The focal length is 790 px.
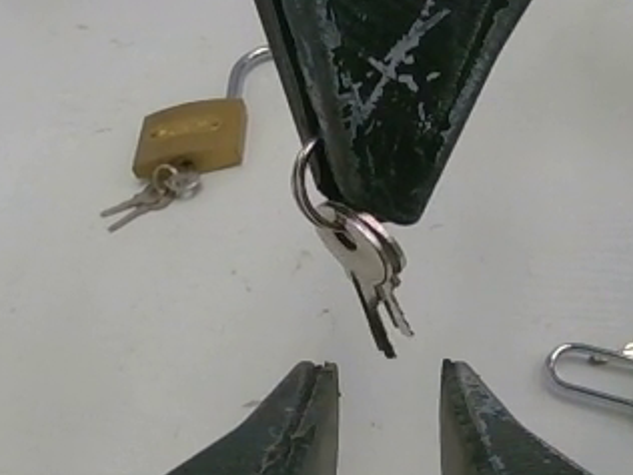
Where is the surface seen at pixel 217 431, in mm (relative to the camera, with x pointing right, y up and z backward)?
(-45, -89, -360)

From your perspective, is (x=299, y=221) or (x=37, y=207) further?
(x=37, y=207)

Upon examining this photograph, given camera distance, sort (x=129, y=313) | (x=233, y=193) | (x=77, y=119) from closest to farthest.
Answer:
1. (x=129, y=313)
2. (x=233, y=193)
3. (x=77, y=119)

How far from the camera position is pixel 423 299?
0.376 m

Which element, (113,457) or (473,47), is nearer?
(473,47)

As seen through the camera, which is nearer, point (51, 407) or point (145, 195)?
point (51, 407)

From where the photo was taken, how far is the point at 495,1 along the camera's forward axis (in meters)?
0.111

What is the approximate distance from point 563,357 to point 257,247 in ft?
0.582

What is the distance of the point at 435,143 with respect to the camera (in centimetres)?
11.3

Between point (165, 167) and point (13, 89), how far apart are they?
0.681ft

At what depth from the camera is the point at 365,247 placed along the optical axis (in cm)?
12.2

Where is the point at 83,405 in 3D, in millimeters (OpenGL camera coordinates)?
(-114, -83, -393)

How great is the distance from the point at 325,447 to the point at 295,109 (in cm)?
5.2

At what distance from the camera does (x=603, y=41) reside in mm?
468

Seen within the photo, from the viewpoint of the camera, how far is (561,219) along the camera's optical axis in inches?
15.14

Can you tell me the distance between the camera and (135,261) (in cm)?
45.3

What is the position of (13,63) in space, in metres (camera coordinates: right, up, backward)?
(-0.238, 0.137, -0.651)

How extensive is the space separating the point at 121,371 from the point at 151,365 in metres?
0.016

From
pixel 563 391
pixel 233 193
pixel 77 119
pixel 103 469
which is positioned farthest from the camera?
pixel 77 119

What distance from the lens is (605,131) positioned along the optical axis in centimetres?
41.8

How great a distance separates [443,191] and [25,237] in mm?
258

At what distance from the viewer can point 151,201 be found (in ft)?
1.584

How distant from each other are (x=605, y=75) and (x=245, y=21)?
27.1cm
